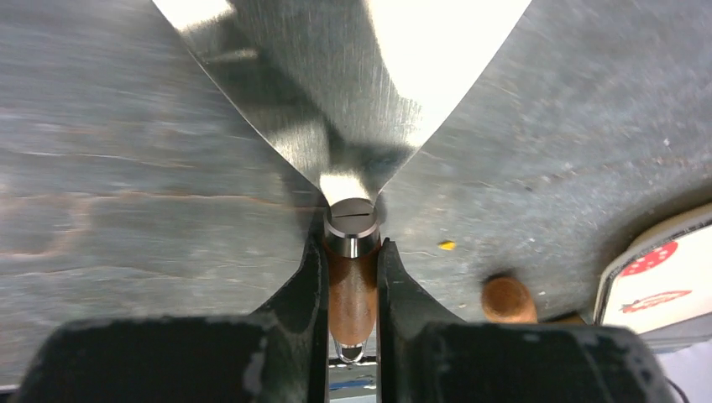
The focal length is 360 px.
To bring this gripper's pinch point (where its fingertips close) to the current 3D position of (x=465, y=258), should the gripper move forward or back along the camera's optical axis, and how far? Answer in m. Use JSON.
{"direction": "forward", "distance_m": 0.041}

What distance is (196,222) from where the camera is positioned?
0.127 meters

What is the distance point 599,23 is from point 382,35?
5.8 centimetres

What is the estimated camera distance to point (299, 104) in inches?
3.73

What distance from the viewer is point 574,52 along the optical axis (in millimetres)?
99

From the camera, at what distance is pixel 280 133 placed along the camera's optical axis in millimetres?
100

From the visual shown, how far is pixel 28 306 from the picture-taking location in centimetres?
14.9

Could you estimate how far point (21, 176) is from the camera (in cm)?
9.8

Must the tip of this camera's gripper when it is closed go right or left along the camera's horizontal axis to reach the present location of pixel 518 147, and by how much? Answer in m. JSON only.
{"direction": "right", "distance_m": 0.057}

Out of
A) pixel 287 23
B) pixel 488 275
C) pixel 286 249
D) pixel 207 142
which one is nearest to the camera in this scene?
pixel 287 23

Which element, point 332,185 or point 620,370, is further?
point 332,185

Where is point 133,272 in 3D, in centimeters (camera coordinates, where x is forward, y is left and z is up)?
(14.4, 9.1, -2.8)

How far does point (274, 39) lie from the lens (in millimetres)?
81

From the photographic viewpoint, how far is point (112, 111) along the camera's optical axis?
88 mm

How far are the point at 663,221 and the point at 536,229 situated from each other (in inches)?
3.24

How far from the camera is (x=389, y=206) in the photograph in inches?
5.52

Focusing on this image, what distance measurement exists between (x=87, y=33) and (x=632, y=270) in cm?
30.7

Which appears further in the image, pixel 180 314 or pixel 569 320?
pixel 569 320

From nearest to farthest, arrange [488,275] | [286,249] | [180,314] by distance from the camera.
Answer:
[286,249] → [180,314] → [488,275]

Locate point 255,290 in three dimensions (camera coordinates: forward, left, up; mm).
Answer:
(175, 51, -42)

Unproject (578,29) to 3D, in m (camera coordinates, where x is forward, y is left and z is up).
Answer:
(0.094, -0.056, 0.045)

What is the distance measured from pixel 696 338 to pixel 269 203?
769 millimetres

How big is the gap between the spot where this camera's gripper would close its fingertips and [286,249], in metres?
0.029

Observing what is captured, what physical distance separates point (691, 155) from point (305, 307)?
173 mm

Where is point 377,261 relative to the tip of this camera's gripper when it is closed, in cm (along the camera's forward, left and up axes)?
(-2.3, -0.7, -0.2)

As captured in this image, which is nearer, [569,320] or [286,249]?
[286,249]

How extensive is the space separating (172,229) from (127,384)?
0.355 feet
